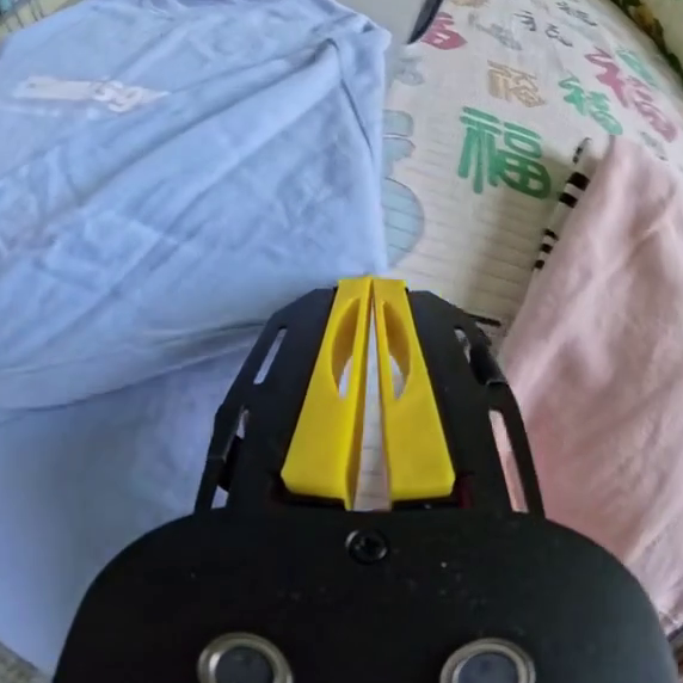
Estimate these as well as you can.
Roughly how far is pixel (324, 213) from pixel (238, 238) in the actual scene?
5.0 cm

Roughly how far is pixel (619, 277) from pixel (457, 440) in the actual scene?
17.6 cm

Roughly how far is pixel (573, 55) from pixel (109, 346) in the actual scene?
63.9 cm

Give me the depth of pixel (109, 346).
15.8 cm

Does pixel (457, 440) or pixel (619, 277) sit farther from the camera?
Pixel (619, 277)

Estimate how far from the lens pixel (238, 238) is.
17.3 cm

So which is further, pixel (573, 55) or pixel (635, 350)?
Pixel (573, 55)

